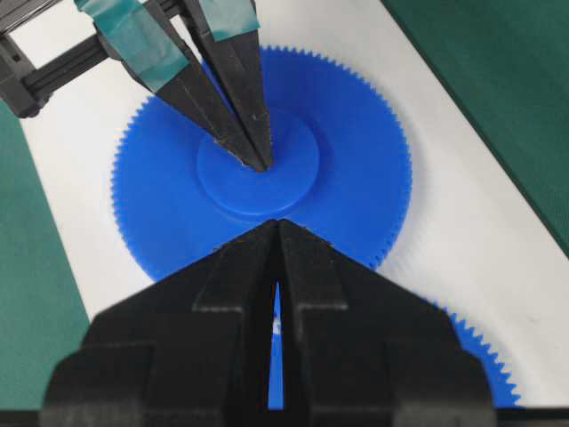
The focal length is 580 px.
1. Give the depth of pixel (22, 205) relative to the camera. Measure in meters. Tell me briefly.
Close to 0.327 m.
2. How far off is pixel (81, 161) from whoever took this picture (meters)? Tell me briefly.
Approximately 0.329 m.
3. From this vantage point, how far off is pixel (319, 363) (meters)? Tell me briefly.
Close to 0.075 m.
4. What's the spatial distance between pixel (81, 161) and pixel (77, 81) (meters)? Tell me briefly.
Looks like 0.057 m.
